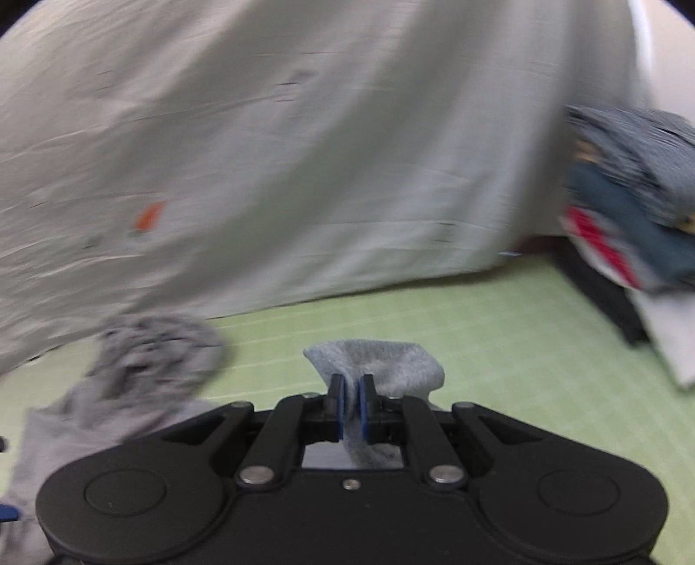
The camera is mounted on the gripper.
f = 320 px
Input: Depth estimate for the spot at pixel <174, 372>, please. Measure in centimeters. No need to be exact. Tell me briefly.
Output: Depth: 34 cm.
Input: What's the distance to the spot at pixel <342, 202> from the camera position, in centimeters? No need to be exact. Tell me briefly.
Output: 43 cm from the camera.
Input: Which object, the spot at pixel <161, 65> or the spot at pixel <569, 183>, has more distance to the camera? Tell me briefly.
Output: I think the spot at pixel <569, 183>.
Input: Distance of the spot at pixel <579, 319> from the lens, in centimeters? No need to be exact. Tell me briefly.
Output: That's 36 cm.
